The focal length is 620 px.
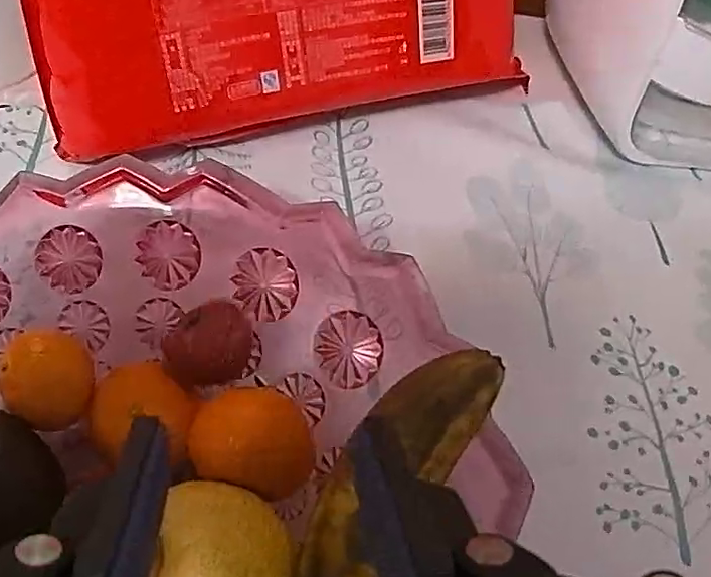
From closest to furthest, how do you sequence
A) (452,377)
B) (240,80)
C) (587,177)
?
(452,377), (240,80), (587,177)

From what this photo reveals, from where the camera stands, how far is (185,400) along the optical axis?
21.8 centimetres

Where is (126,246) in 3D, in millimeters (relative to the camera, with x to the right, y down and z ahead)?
(-95, -17, 244)

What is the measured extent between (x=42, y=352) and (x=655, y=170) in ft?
1.226

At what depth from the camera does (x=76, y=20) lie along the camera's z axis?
25.5 centimetres

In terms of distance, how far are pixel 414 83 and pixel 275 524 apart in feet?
0.850

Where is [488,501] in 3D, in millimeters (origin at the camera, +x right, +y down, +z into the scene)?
(43, 66, 181)

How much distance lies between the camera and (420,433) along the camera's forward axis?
0.173 meters

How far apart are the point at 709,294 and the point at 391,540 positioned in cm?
31.1

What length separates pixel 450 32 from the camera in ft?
1.085

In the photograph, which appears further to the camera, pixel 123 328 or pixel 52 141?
pixel 52 141

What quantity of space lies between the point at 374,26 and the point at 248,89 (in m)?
0.077

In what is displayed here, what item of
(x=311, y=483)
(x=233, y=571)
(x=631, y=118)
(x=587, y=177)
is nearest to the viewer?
(x=233, y=571)

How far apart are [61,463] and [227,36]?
215 mm

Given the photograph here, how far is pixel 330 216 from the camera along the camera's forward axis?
231 mm

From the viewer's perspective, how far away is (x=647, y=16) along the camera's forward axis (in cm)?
28.6

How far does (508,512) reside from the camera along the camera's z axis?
17.7 cm

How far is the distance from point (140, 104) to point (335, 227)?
0.450 ft

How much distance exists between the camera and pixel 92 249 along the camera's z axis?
0.241 metres

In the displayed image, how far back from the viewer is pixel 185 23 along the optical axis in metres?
0.273

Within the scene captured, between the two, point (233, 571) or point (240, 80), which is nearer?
point (233, 571)

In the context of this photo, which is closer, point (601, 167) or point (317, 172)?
point (317, 172)

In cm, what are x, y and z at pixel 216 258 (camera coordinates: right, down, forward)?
(-5.6, -1.2, 24.6)
